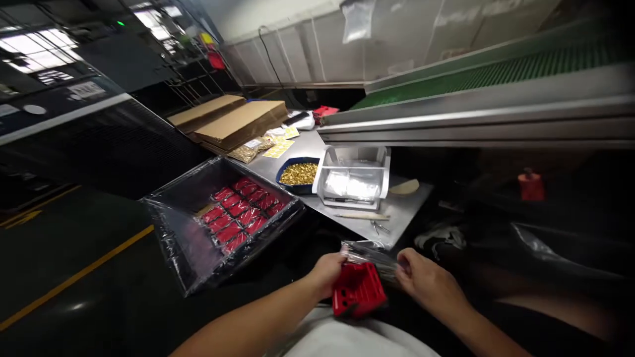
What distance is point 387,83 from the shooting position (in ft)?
1.88

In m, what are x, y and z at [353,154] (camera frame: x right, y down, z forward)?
(0.141, -0.119, 0.566)

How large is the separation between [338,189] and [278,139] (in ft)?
1.85

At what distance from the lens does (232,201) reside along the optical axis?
720 millimetres

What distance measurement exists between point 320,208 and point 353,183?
15.6cm

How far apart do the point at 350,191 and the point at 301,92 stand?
1.13 metres

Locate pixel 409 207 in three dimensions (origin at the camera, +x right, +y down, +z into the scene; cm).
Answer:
(27.3, 11.1, 44.2)

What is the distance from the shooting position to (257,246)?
40.0 cm

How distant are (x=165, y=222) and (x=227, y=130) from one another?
0.59 meters

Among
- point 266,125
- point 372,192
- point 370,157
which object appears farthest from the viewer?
point 266,125

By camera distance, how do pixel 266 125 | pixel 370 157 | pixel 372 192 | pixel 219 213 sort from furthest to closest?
1. pixel 266 125
2. pixel 219 213
3. pixel 370 157
4. pixel 372 192

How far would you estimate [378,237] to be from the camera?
15.67 inches

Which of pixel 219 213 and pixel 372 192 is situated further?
pixel 219 213

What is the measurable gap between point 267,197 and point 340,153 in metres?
0.40

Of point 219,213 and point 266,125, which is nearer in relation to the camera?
point 219,213

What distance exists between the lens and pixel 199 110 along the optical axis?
44.87 inches

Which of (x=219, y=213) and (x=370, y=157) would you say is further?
(x=219, y=213)

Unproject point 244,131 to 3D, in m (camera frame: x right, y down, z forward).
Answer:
(-0.370, -0.327, 0.807)

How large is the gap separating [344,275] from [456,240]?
2.164 ft

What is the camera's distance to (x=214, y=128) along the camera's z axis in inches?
33.91

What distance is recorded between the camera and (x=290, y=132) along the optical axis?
851 mm

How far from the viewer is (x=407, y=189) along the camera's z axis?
18.01 inches

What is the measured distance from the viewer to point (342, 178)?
50.9cm
